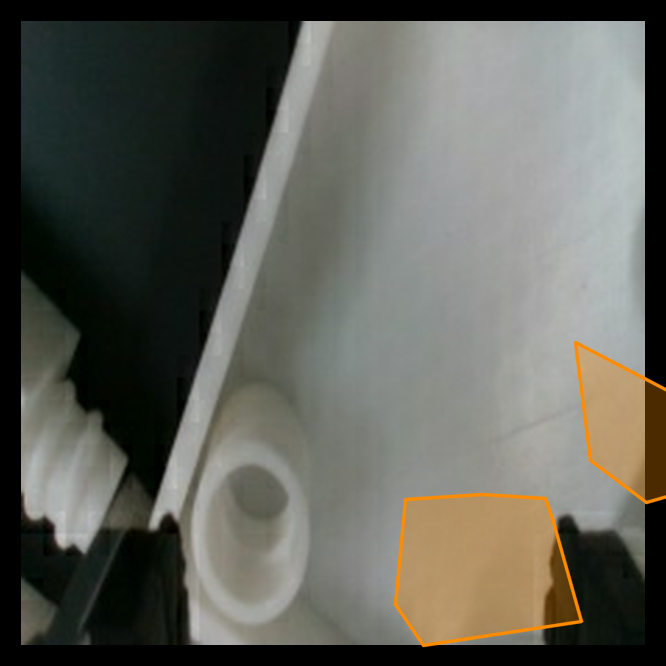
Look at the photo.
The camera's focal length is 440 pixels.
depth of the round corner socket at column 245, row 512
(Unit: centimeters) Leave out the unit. 14.8
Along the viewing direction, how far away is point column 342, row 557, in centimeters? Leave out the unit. 15.8
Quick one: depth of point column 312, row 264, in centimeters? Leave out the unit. 14.1
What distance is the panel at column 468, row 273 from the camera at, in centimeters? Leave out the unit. 14.7
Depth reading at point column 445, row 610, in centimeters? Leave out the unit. 16.5
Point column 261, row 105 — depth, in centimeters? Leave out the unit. 13.5
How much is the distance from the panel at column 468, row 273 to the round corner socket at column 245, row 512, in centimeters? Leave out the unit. 8.7
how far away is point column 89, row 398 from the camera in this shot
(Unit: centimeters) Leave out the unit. 14.7
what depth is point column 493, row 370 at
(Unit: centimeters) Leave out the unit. 15.3
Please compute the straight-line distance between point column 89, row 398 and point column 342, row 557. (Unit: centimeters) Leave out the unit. 9.2
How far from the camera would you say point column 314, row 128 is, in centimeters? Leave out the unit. 13.5
